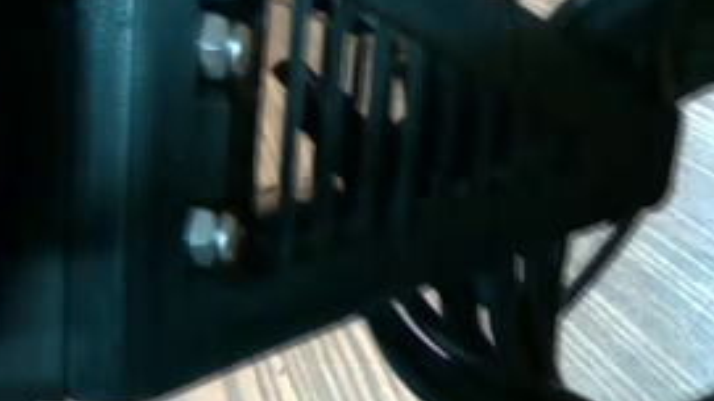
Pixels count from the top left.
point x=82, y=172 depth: 3.6 inches
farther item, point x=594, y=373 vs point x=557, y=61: point x=594, y=373
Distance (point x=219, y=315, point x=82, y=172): 0.8 inches
